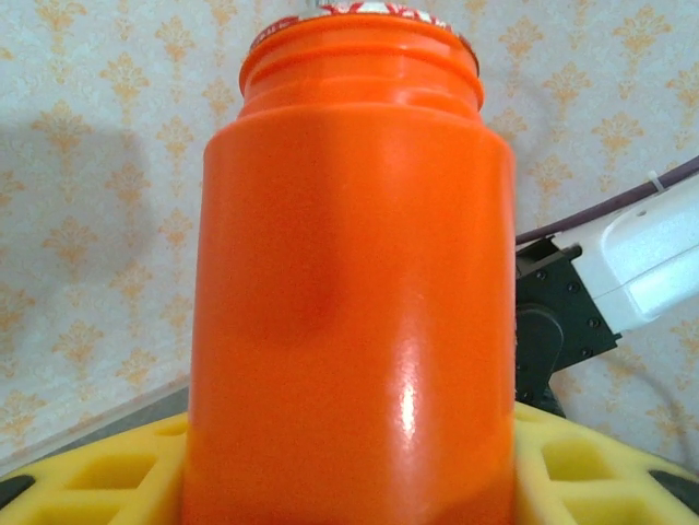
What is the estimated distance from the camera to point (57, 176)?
0.46 meters

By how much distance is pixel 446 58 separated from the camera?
0.206ft

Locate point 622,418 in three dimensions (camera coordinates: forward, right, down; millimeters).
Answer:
(608, 397, 221)

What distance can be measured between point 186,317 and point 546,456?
2.145ft

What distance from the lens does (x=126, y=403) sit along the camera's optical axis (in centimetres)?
58.2

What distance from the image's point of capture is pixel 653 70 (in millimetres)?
528

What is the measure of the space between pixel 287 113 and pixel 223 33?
0.65 metres

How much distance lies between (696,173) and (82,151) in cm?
54.9

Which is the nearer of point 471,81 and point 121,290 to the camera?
point 471,81

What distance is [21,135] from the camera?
1.401 feet

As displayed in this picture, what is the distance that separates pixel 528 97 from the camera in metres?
0.61

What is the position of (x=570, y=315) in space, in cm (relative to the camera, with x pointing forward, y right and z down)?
(22.8, 12.1, 2.8)

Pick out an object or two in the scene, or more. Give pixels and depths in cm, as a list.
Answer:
- upright orange bottle [350, 296]: 5.1 cm

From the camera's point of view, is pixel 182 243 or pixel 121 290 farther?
pixel 182 243

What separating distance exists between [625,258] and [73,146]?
525 millimetres

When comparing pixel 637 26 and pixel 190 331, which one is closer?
pixel 637 26

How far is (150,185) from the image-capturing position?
1.828 feet

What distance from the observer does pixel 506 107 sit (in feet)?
2.04
